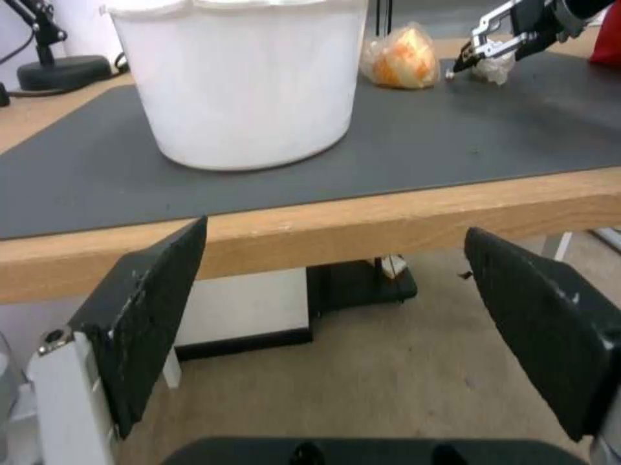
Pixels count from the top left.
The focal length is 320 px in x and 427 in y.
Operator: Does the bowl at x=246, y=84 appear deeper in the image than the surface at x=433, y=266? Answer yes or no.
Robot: No.
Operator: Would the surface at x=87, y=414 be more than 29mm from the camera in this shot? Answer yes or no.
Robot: Yes.
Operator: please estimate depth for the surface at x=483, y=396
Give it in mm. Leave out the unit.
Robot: 970
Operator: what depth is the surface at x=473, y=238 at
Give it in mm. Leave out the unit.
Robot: 114
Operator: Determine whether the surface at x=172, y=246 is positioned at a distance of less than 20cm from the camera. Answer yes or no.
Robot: Yes.
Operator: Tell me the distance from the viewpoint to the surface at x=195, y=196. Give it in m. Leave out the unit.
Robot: 0.233
